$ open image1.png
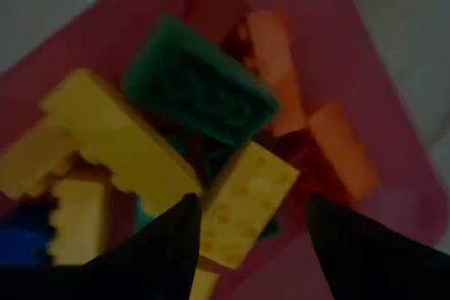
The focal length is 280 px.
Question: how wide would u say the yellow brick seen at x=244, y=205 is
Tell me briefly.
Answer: The width across the yellow brick seen at x=244, y=205 works out to 3.4 cm.

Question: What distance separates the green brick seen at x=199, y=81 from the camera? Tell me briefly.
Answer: The green brick seen at x=199, y=81 lies at roughly 10.8 cm from the camera.

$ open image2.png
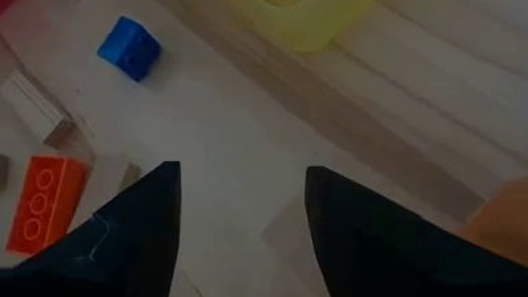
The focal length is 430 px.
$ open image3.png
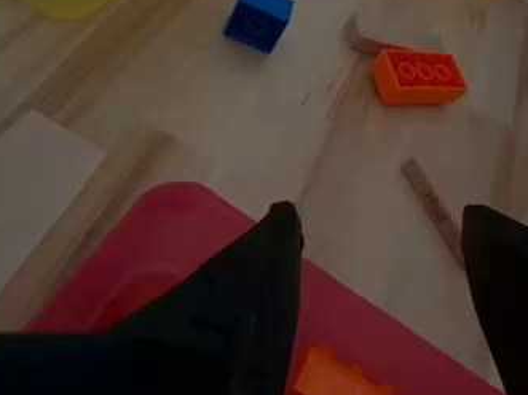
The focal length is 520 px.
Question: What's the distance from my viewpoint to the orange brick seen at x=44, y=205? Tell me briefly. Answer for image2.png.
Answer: The distance between the lens and the orange brick seen at x=44, y=205 is 27.5 cm.

